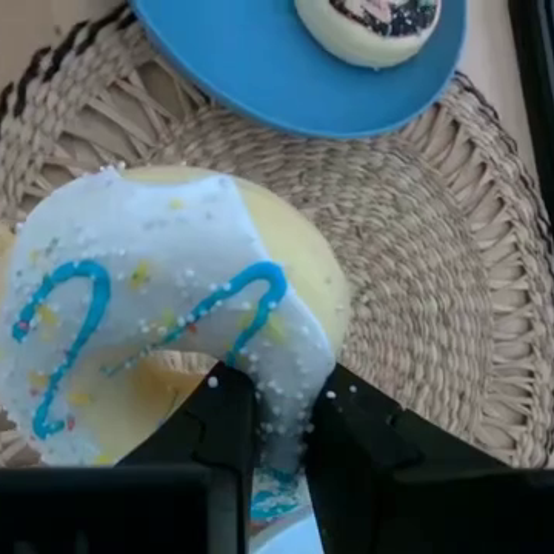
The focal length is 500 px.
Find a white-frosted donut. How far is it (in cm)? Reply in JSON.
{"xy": [371, 31], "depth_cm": 24.4}
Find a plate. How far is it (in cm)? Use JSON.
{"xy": [239, 43], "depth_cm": 24.8}
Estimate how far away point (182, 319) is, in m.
0.084
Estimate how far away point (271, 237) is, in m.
0.084
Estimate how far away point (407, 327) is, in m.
0.284
